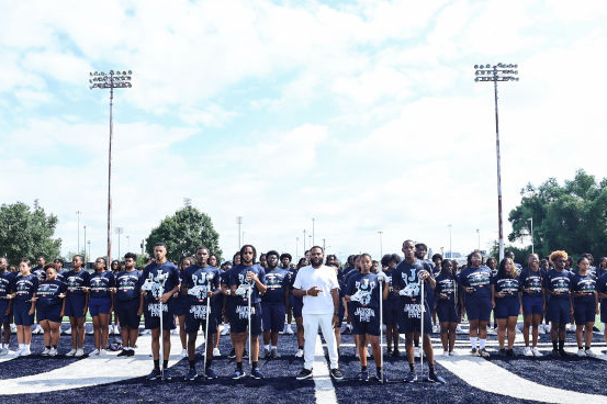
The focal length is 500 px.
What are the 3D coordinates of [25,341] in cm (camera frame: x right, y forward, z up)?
(-574, 992, -291)

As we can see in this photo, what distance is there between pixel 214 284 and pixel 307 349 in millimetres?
1817

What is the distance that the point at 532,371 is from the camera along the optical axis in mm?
8235

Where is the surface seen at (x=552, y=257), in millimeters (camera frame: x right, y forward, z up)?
(5037, 10315, -1179)

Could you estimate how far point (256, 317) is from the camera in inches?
340

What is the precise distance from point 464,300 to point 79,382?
7.31 metres

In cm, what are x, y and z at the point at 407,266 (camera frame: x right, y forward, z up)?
(160, 777, -103)

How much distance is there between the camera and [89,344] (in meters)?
11.2

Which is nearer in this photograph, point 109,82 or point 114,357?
point 114,357

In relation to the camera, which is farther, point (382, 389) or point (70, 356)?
point (70, 356)

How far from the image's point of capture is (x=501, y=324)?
10.1m

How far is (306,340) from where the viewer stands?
7.82 m

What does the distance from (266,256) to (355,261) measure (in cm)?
184

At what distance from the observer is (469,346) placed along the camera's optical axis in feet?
36.5

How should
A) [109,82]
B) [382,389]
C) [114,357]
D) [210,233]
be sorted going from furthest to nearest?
1. [210,233]
2. [109,82]
3. [114,357]
4. [382,389]

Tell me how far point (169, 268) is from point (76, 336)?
367 centimetres

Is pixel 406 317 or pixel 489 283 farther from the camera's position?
pixel 489 283

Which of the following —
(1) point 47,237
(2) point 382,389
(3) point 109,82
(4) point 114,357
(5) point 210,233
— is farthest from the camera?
(5) point 210,233

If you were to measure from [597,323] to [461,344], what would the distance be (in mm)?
6968

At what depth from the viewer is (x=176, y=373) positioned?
8.01m

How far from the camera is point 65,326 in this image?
52.1ft

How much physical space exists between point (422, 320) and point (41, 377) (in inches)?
240

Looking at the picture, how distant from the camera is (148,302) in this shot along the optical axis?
26.9ft
